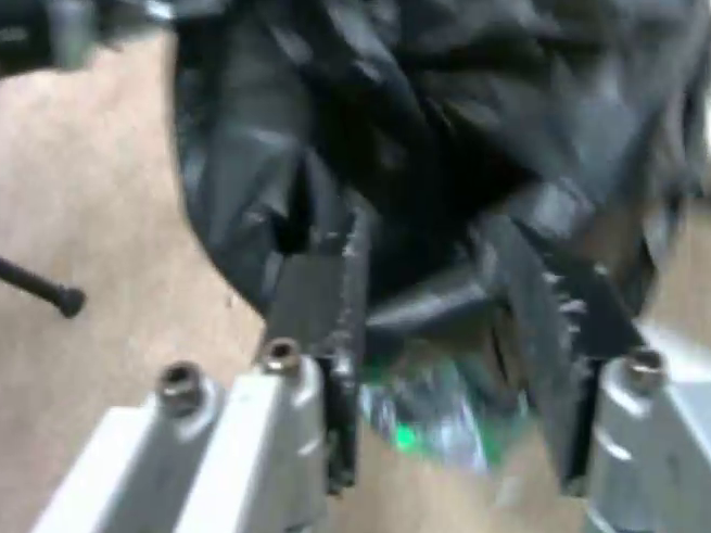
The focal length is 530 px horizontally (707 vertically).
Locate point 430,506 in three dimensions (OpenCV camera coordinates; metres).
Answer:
(0.080, 0.188, 0.560)

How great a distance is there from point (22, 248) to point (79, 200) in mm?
105

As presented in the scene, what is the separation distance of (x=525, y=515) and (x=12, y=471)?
0.644 metres

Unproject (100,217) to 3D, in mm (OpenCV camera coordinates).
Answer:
(-426, -63, 924)

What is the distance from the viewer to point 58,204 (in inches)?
38.23

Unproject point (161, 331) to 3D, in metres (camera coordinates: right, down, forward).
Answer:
(-0.269, 0.067, 0.767)

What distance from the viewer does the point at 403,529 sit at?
1.828 ft

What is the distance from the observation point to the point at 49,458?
725 millimetres

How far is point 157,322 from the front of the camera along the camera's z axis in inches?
30.61

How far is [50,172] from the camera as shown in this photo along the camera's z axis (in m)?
1.024

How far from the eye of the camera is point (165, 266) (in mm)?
824

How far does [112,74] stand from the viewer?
1138 mm

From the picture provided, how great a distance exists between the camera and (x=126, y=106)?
3.496 ft

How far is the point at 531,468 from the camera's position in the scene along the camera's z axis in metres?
0.536
